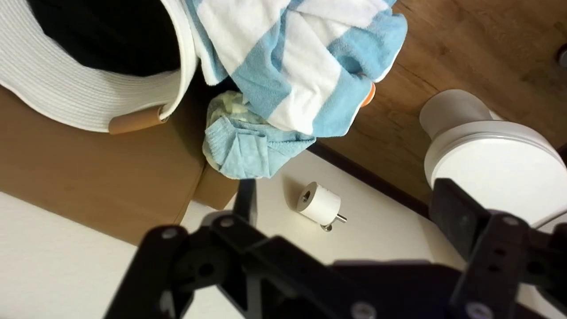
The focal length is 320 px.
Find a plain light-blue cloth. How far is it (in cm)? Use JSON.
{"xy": [247, 150], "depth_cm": 69.2}
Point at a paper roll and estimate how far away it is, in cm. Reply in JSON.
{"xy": [319, 203], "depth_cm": 107.2}
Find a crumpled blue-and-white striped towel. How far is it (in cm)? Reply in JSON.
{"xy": [306, 66], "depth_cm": 54.2}
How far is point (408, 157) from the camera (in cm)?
157.3
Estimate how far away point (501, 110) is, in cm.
139.3
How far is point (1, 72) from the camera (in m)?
0.577
